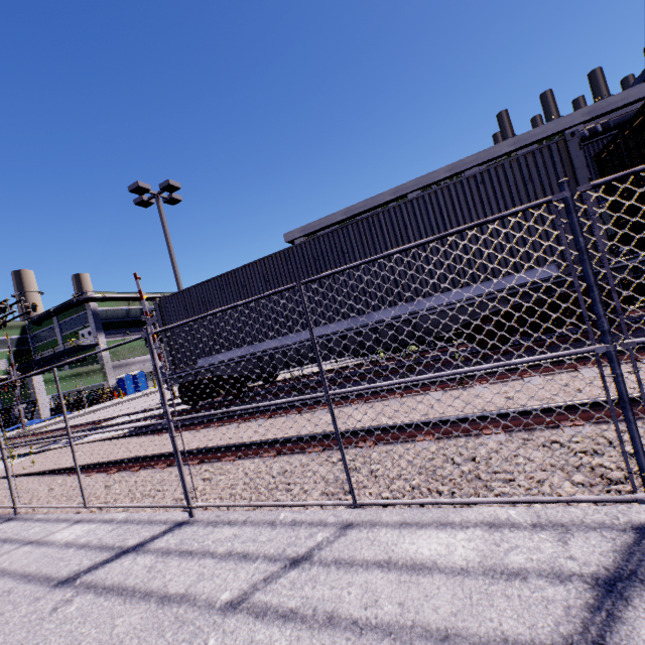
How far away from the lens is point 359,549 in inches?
98.7

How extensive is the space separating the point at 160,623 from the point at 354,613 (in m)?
1.43

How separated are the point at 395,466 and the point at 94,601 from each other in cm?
291

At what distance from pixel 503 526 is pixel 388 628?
44.0 inches

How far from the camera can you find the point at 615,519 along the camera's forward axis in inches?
85.1

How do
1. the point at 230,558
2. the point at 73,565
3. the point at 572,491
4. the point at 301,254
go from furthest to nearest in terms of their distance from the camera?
the point at 301,254 > the point at 73,565 > the point at 230,558 > the point at 572,491

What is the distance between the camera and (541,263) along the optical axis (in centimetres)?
674

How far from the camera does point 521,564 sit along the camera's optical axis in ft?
6.57

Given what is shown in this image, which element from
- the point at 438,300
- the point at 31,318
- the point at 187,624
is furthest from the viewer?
the point at 31,318

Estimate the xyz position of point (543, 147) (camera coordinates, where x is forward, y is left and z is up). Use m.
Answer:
(6.57, -4.51, 3.56)

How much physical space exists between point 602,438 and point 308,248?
731 cm

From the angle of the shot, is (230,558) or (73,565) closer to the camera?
(230,558)

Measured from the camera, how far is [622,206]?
293 inches

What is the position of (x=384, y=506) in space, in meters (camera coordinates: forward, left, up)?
(2.90, -0.56, -1.66)

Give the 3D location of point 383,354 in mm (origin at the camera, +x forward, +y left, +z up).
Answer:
(14141, -2673, -1392)

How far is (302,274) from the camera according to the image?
8.96 metres

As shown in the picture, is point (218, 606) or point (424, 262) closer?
point (218, 606)

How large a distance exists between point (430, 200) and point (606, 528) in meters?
6.86

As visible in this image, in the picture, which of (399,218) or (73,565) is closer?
(73,565)

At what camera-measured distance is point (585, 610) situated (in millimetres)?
1646

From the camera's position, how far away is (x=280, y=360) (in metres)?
9.37

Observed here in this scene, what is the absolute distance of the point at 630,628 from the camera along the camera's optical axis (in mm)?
1515

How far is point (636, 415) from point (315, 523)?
3.16 m
